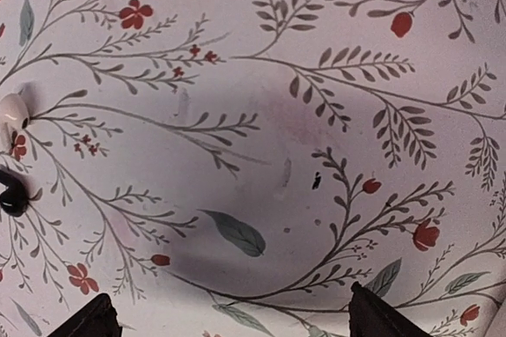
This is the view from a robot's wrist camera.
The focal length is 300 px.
**Looking at the wrist feed, should the fingers be moved up or down to point at the white earbud at (x=11, y=112)? Use a full sentence.**
To face the white earbud at (x=11, y=112) head-on, the arm should shift in its camera frame up.

**By how much, and which way, is the black earbud at (x=13, y=199) off to the side of the gripper? A rough figure will do. Use a full sentence.**
Measured left/right from the fingertips, the black earbud at (x=13, y=199) sits 105 millimetres left.

**What's the left-right separation from the fingertips to the white earbud at (x=11, y=112)? A rough figure will do. Use a full sentence.**
The lateral shift required before the jaws line up with the white earbud at (x=11, y=112) is 101 millimetres left.

